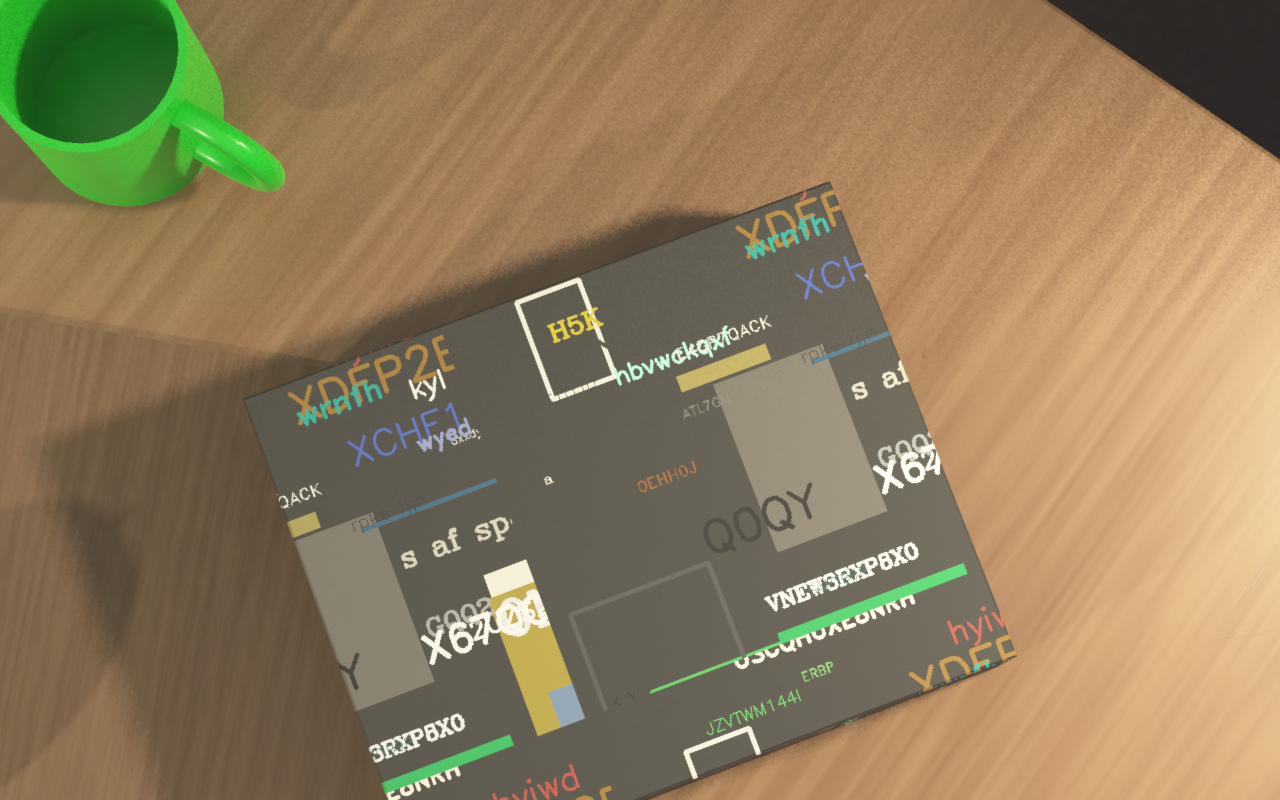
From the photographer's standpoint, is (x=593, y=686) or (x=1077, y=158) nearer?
(x=593, y=686)

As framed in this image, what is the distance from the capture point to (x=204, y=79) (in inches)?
41.92

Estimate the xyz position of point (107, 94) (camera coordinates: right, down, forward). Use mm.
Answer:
(-190, -109, 1110)

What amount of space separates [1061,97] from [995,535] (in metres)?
0.159

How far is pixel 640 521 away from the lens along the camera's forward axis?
1.027m

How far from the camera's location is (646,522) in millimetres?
1027

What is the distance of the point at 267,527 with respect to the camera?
1089 mm

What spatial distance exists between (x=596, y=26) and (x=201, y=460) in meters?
0.209

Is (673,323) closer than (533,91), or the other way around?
(673,323)

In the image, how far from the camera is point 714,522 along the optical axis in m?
1.027

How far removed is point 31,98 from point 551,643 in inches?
10.78

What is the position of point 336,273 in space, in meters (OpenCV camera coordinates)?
(-0.108, -0.045, 1.104)

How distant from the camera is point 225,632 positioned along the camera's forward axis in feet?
3.557

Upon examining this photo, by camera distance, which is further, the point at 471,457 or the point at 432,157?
the point at 432,157

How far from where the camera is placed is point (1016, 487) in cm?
109.1

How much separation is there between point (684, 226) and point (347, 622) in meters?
0.194

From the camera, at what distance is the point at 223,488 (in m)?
1.091
